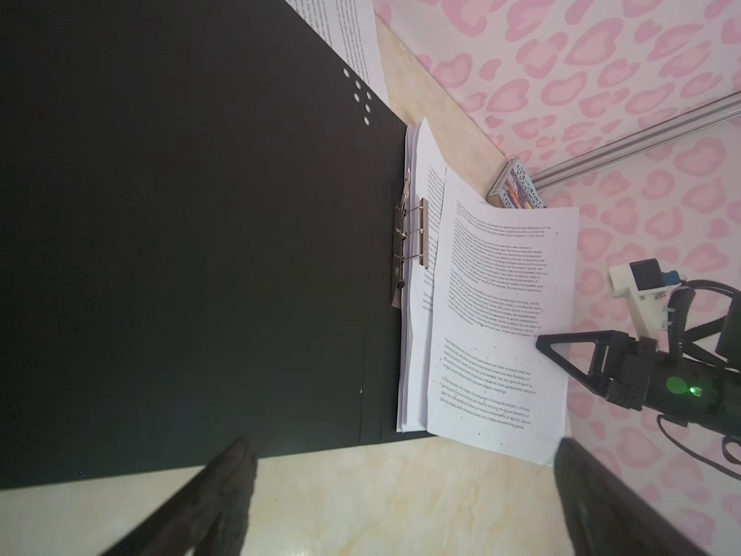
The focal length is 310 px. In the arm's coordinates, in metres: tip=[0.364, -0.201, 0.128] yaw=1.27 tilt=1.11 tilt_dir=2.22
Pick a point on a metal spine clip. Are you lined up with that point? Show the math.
Metal spine clip: pixel (399, 232)
Where the gripper would land, going straight down: (230, 434)
Error right in the image ≈ 0.124 m
Error up in the image ≈ 0.156 m
Image right, in the arm's axes = (cos(yaw), sin(yaw)) = (cos(1.27), sin(1.27)) = (0.296, 0.955)
Image up, in the arm's axes = (-sin(yaw), cos(yaw)) = (-0.955, 0.296)
Move = error right × image right + error up × image up = 0.124 × (0.296, 0.955) + 0.156 × (-0.955, 0.296) = (-0.112, 0.165) m
New position = tip + move = (0.364, -0.201) + (-0.112, 0.165) = (0.252, -0.036) m
Distance to move = √((-0.112)² + 0.165²) = 0.199 m
Lined up (within 0.02 m)? 0.199 ≥ 0.02, so no
